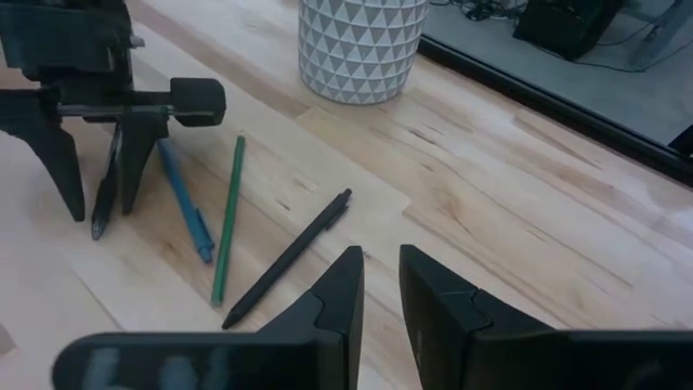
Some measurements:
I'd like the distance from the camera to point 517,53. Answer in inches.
94.9 inches
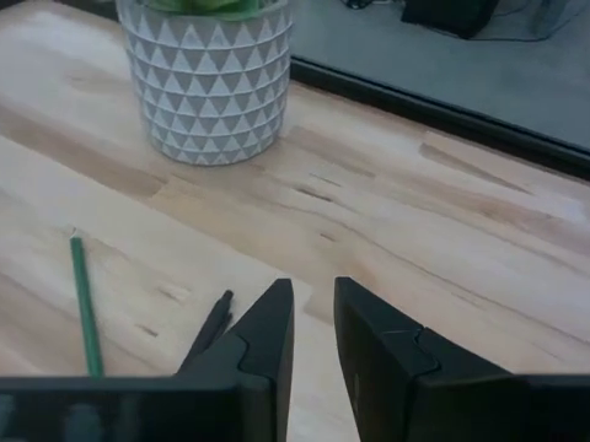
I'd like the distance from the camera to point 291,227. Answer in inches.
12.3 inches
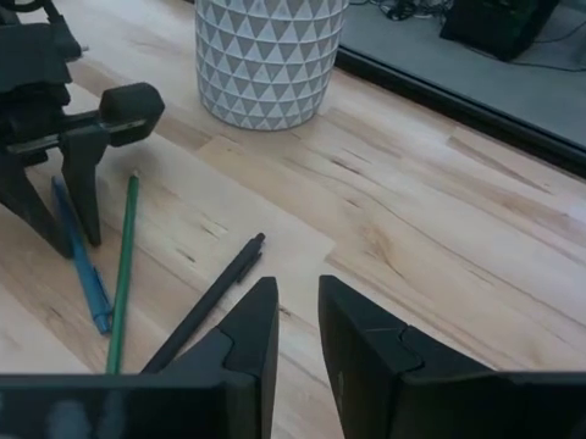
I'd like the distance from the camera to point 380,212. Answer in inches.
13.3 inches
